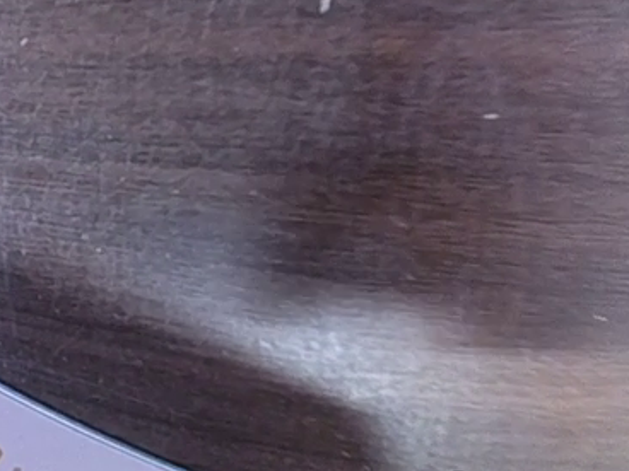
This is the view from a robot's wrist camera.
(1) Depth estimate for point (563, 253), please.
Solution: 11 centimetres
(2) From where the camera sits, does point (335, 23) lie nearer than point (7, 311)? Write 1 for yes and 0 for no.
Solution: 1
(3) How far is point (120, 371) located from point (563, 253)?
Solution: 10 centimetres
(4) What's the distance to point (240, 162) from the camera position?
Solution: 11 centimetres
(5) i need the depth for point (370, 190)
Solution: 11 centimetres
(6) Point (257, 84): less than 6.1 centimetres from camera? Write 1 for yes and 0 for no.
Solution: 0
(7) Along the viewing direction, how far away is point (120, 371)?
Solution: 13 centimetres
